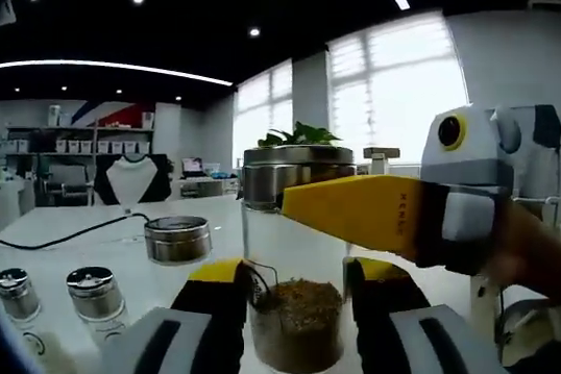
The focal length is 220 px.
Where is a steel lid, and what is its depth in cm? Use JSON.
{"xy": [316, 153], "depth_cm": 8.4}
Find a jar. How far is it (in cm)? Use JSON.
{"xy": [297, 302], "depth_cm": 8.4}
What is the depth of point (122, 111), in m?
3.611
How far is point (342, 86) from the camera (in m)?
2.672
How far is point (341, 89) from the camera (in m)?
2.680
